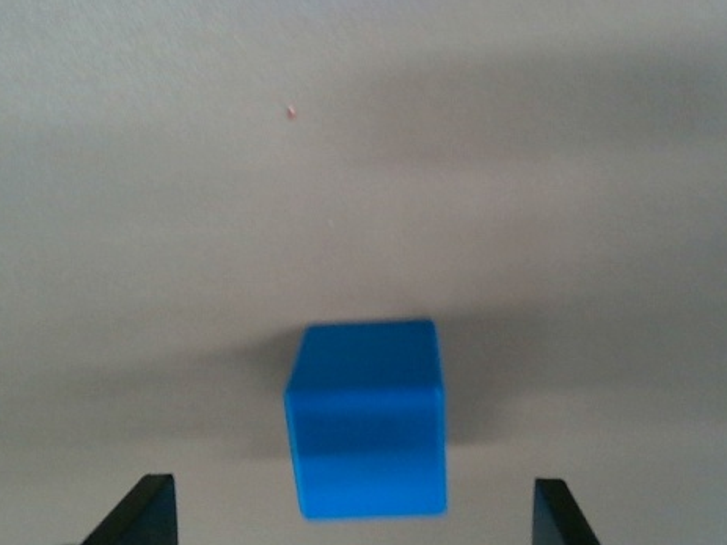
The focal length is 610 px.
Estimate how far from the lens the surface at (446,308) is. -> 0.224 m
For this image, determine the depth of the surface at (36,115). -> 0.207 m
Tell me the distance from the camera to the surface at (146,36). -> 0.197 m
